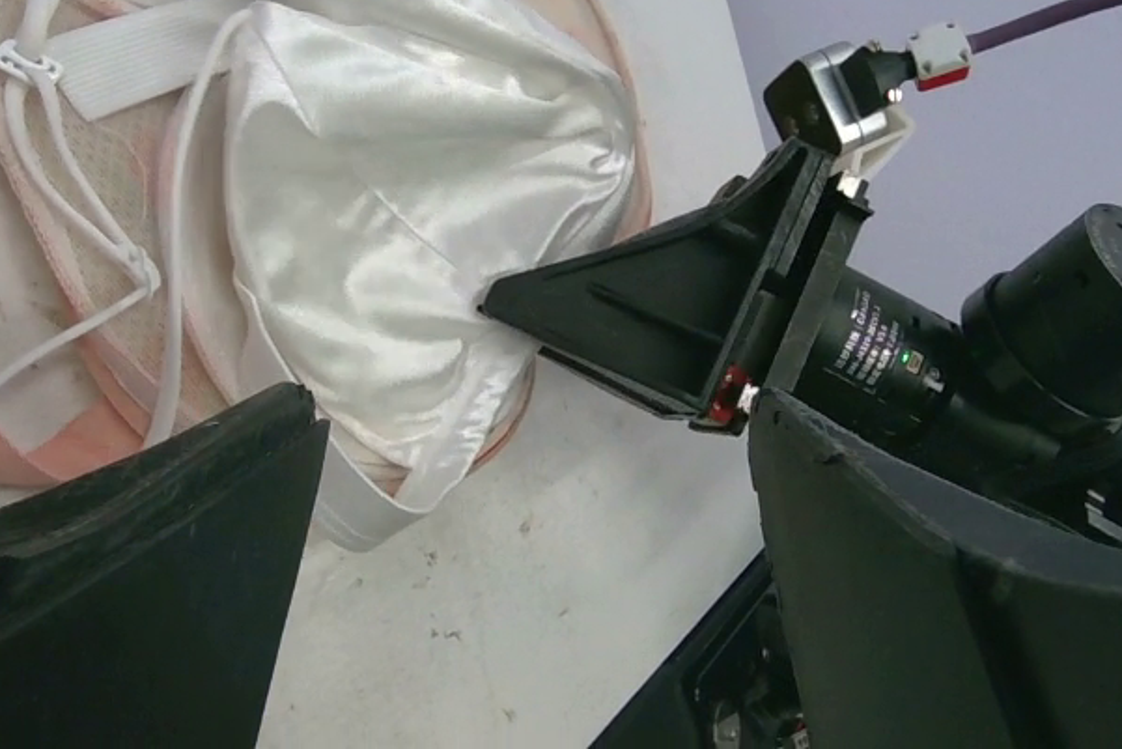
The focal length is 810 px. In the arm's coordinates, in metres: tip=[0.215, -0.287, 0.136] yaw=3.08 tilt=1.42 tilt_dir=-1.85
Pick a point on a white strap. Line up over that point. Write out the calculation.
White strap: at (129, 56)
Where the gripper would land: (160, 480)
Gap right in the picture: about -0.038 m
Gap up in the picture: about 0.115 m
Picture right, in the arm's axes = (cos(yaw), sin(yaw)) = (cos(3.08), sin(3.08)) = (-0.998, 0.062)
Picture up, in the arm's axes = (-sin(yaw), cos(yaw)) = (-0.062, -0.998)
Move = gap right * picture right + gap up * picture up = -0.038 * (-0.998, 0.062) + 0.115 * (-0.062, -0.998) = (0.031, -0.117) m
Goal = tip + move = (0.215, -0.287) + (0.031, -0.117) = (0.246, -0.404) m
Distance to move = sqrt(0.031^2 + (-0.117)^2) = 0.121 m
Lined up to begin with (within 0.02 m)? 0.121 >= 0.02, so no
